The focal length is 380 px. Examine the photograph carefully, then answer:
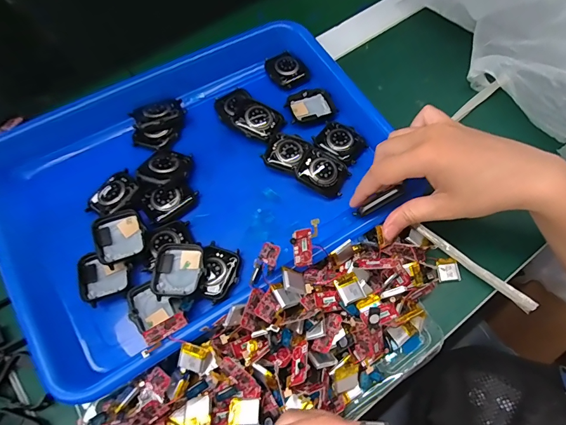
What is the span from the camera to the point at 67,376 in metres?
0.28

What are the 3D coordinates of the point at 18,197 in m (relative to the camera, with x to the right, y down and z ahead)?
(-0.214, -0.010, 0.356)

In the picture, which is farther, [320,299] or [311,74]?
[311,74]

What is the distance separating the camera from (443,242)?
0.31 meters

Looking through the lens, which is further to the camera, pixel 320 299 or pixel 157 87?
pixel 157 87

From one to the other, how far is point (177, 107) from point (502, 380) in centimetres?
42.5

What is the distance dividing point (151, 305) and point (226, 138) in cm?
16.2

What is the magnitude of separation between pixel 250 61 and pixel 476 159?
25.9cm

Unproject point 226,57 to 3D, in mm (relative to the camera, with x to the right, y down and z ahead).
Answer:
(-52, -155, 409)

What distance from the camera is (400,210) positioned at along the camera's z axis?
0.29 meters

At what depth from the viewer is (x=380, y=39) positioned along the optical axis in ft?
1.40

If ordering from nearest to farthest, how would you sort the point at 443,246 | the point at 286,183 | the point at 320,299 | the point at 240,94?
the point at 320,299, the point at 443,246, the point at 286,183, the point at 240,94

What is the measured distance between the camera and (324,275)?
28.6 cm

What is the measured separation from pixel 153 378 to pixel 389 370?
0.17 meters

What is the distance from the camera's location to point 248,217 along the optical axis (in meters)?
0.34

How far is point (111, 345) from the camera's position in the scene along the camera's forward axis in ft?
1.02

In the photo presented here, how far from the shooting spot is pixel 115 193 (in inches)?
13.58

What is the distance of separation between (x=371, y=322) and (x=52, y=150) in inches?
12.97

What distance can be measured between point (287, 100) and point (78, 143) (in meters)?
0.20

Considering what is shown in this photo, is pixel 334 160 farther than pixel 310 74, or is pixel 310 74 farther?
pixel 310 74

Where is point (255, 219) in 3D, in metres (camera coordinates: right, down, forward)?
(-0.021, 0.007, 0.336)

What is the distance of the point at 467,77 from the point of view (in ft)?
1.24

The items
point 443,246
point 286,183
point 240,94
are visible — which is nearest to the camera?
point 443,246
